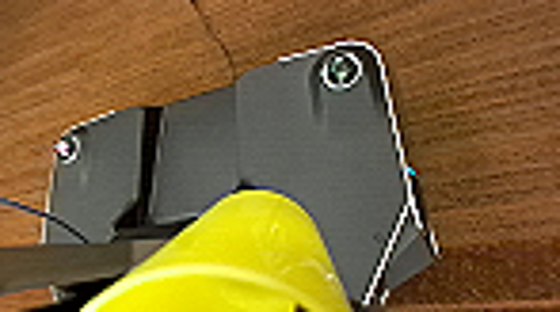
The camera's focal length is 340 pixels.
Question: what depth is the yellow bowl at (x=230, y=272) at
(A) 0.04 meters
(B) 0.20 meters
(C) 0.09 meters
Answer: (C) 0.09 meters

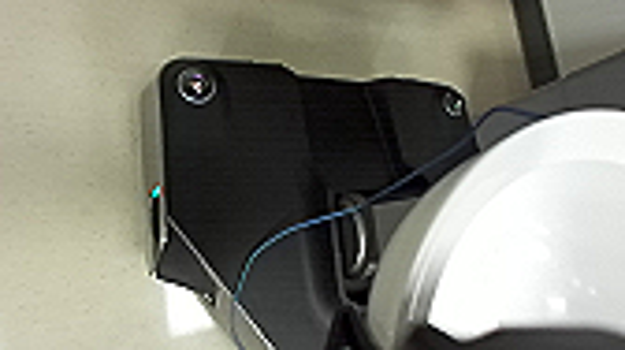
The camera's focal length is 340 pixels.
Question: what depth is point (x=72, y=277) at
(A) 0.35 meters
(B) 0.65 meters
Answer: (B) 0.65 meters

